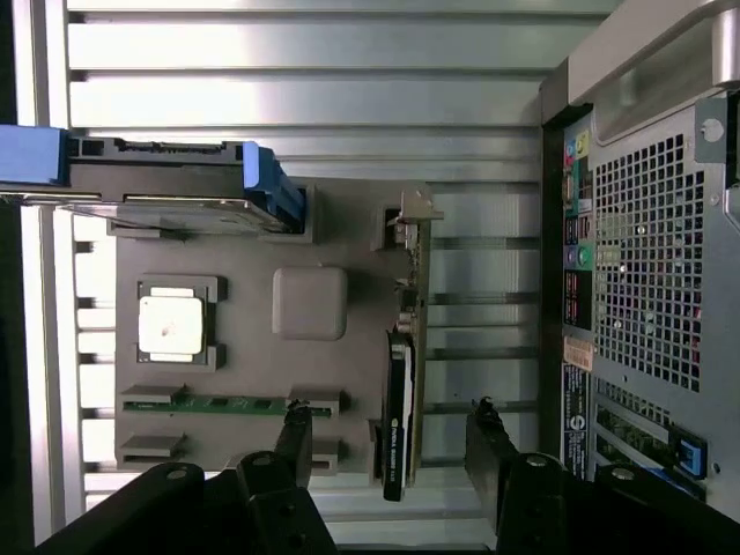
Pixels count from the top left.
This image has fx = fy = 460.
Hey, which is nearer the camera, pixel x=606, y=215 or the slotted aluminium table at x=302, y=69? pixel x=606, y=215
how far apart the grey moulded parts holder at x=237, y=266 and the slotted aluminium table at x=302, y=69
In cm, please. 14.6 centimetres
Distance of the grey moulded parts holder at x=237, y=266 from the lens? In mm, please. 316 millimetres
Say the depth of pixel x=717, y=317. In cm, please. 17.6 centimetres
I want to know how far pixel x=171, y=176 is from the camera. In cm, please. 16.6 centimetres
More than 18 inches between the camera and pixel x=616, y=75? no
